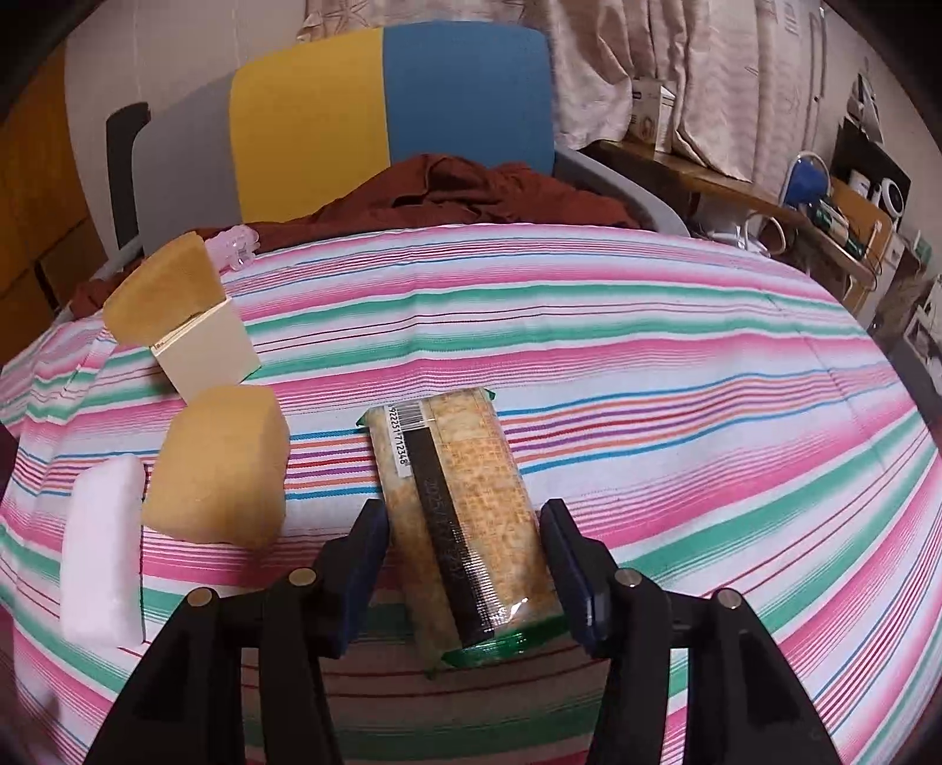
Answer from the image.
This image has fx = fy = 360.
distance camera the striped cloth at (717, 423)
Answer in a sentence.
Answer: That's 15.3 cm.
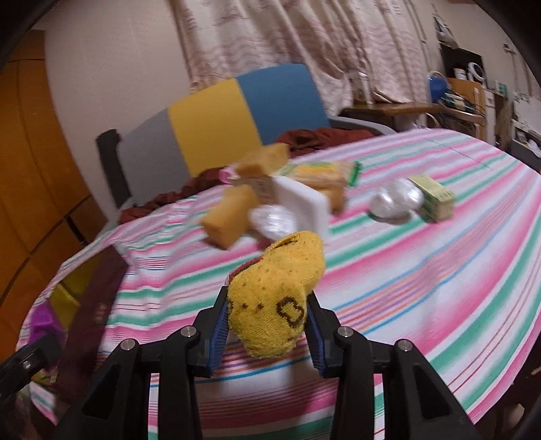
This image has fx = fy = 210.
distance camera the yellow knitted sock at (267, 293)
Answer in a sentence.
Answer: That's 9.3 cm.
